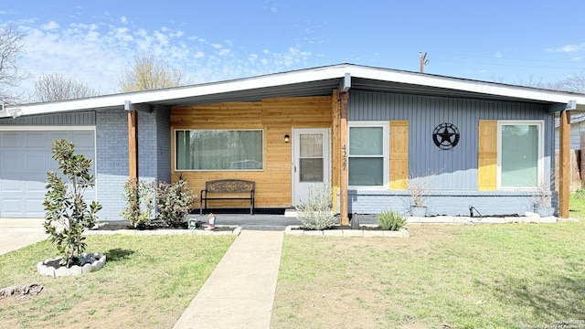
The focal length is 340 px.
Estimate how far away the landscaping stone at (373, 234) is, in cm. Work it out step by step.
Endpoints: (363, 233), (383, 233)
Physical size ~ 34.9 cm
Apparent size = 383 - 363 = 20 px
Depth = focal length * physical size / apparent size = 340 * 34.9 / 20 = 593.3 cm
